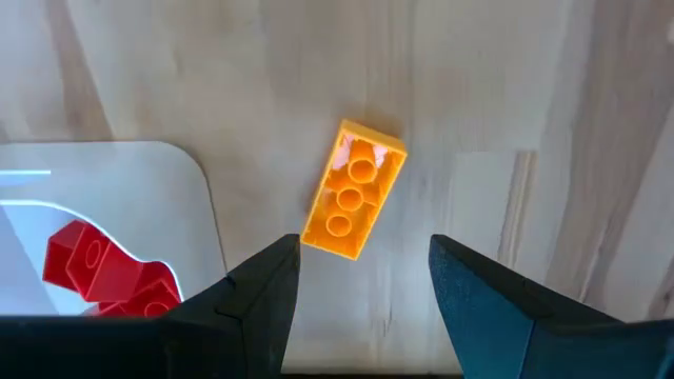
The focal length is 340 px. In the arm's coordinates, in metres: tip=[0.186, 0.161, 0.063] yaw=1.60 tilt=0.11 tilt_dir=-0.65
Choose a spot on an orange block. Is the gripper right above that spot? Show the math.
Orange block: at (353, 190)
Going straight down, the gripper lands at: (370, 184)
Gap right in the image ~ -0.008 m
Gap up in the image ~ -0.005 m
Image right, in the arm's axes = (cos(yaw), sin(yaw)) = (cos(1.60), sin(1.60)) = (-0.029, 1.000)
Image up, in the arm's axes = (-sin(yaw), cos(yaw)) = (-1.000, -0.029)
Move = gap right * image right + gap up * image up = -0.008 * (-0.029, 1.000) + (-0.005) * (-1.000, -0.029) = (0.005, -0.008) m
Target = tip + move = (0.186, 0.161) + (0.005, -0.008) = (0.191, 0.153) m
Length of the move = sqrt(0.005**2 + (-0.008)**2) = 0.009 m
Lined up (within 0.02 m)? 0.009 < 0.02, so yes
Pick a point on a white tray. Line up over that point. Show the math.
White tray: at (158, 167)
Going straight down, the gripper lands at: (370, 184)
Gap right in the image ~ -0.098 m
Gap up in the image ~ 0.009 m
Image right, in the arm's axes = (cos(yaw), sin(yaw)) = (cos(1.60), sin(1.60)) = (-0.029, 1.000)
Image up, in the arm's axes = (-sin(yaw), cos(yaw)) = (-1.000, -0.029)
Move = gap right * image right + gap up * image up = -0.098 * (-0.029, 1.000) + 0.009 * (-1.000, -0.029) = (-0.006, -0.098) m
Target = tip + move = (0.186, 0.161) + (-0.006, -0.098) = (0.180, 0.063) m
Length of the move = sqrt((-0.006)**2 + (-0.098)**2) = 0.098 m
Lined up to begin with (within 0.02 m)? 0.098 >= 0.02, so no
